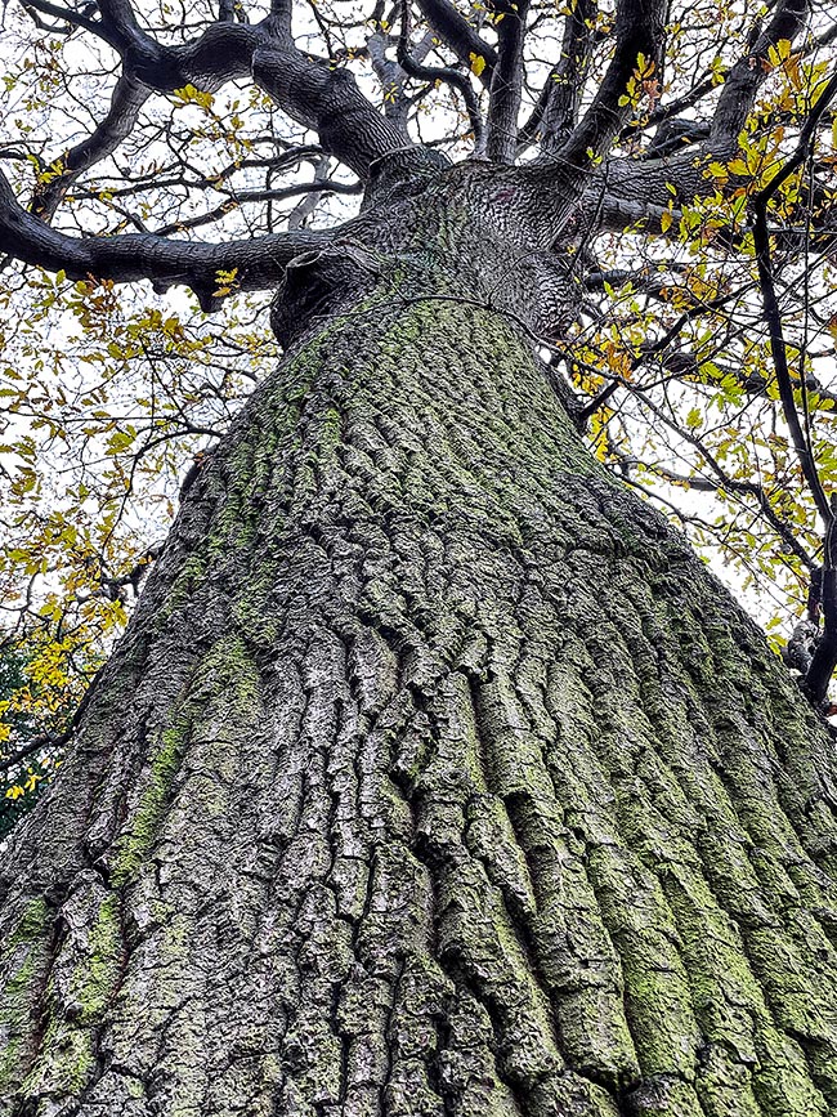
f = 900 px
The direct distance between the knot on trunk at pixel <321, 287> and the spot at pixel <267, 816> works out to 7.0 feet.
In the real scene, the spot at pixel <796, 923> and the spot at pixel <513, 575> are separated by 3.0 feet, point to point.
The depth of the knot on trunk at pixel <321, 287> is 10.7 feet.
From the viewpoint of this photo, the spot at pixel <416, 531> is 7.1 feet away.
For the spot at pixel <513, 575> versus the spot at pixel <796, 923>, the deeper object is the spot at pixel <513, 575>.
